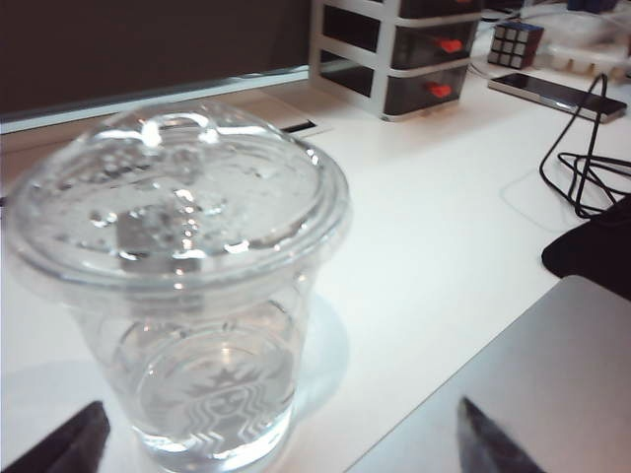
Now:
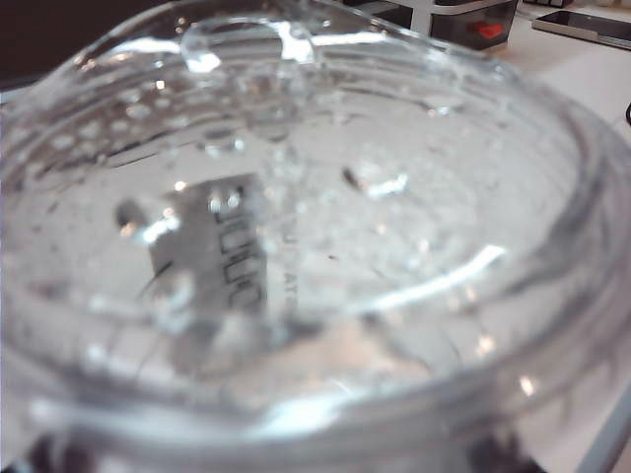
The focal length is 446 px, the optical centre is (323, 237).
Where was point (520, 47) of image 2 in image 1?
[471, 103]
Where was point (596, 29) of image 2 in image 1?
[540, 91]
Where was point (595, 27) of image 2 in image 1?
[539, 89]
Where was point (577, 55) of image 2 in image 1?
[517, 114]
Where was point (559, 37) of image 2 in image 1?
[508, 97]
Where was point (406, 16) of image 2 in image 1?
[367, 76]
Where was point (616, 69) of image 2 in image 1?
[548, 128]
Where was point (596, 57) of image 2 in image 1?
[534, 116]
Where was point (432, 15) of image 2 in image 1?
[389, 77]
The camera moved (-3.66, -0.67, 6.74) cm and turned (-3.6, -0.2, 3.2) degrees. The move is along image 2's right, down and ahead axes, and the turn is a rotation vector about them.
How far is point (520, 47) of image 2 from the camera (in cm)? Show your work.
Match in image 1: (471, 103)
Lens distortion: small
With the camera's turn undone = (471, 103) rotated by (3.6, 0.2, -3.2) degrees = (467, 63)
Shift in x = 467 - 520 = -53 px
Pixels from centre = 467 - 323 = 144 px
Depth = (focal length * move right - pixels from centre * move ahead) / shift = (446 * (-3.66) - 144 * 6.74) / (-53) = (-1632.36 - 970.56) / (-53) = -2602.92 / (-53) = 49.1 cm
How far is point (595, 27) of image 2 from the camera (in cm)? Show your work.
Match in image 1: (539, 89)
Lens distortion: small
With the camera's turn undone = (539, 89) rotated by (3.6, 0.2, -3.2) degrees = (537, 45)
Shift in x = 537 - 595 = -58 px
Pixels from centre = 537 - 323 = 214 px
Depth = (focal length * move right - pixels from centre * move ahead) / shift = (446 * (-3.66) - 214 * 6.74) / (-58) = (-1632.36 - 1442.36) / (-58) = -3074.72 / (-58) = 53.0 cm
